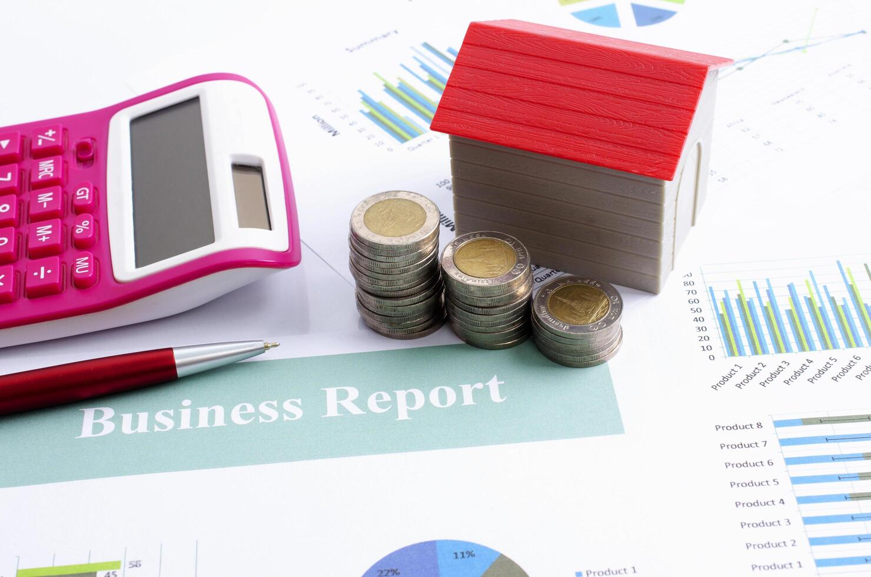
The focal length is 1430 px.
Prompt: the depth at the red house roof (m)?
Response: 0.419

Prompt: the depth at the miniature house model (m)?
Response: 0.412

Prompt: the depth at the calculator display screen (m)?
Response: 0.444

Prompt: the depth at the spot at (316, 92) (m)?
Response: 0.527

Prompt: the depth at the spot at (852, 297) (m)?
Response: 0.435

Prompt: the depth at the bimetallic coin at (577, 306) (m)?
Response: 0.423

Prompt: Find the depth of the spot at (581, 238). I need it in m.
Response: 0.435

